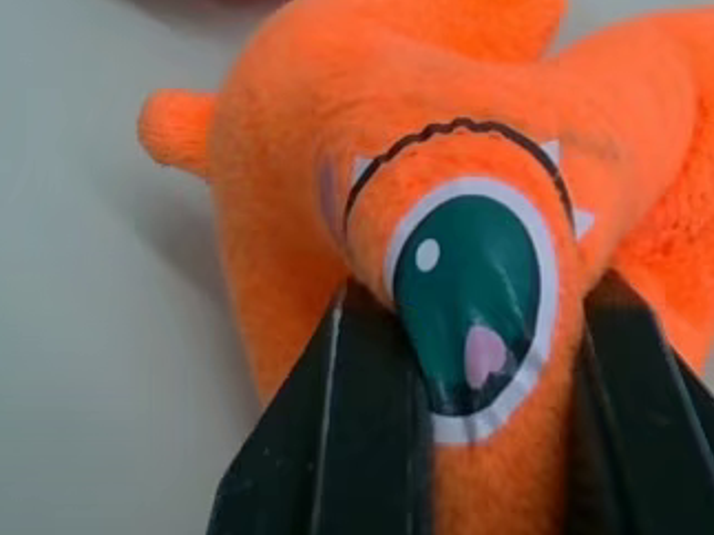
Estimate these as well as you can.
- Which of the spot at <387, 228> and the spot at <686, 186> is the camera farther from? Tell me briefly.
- Looks like the spot at <686, 186>.
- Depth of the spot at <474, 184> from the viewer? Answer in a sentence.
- Its depth is about 7.2 cm.
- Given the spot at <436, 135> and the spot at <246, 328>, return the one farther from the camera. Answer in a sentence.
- I think the spot at <246, 328>.
